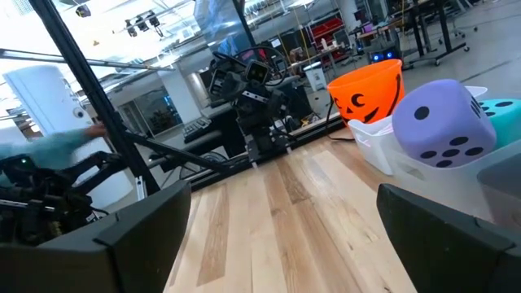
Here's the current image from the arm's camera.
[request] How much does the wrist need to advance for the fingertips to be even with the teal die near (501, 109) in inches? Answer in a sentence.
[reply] Moving straight along its axis, the tool tip reaches the level of the teal die near (501, 109) after 9.0 inches.
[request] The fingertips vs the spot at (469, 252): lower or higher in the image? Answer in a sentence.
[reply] The fingertips are higher in the image.
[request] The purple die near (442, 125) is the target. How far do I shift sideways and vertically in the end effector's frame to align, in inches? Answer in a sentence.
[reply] In gripper coordinates, pointing the fingers straight at the purple die near (442, 125) calls for a shift of 7.5 inches right and 0.9 inches down.
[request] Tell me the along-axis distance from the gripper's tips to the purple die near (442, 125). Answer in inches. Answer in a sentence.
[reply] The approach depth from the fingertips to the purple die near (442, 125) is about 7.3 inches.
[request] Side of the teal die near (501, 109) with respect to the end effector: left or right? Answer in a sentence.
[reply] Relative to my fingers, the teal die near (501, 109) is on my right.
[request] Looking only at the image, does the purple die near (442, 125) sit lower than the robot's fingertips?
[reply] No.
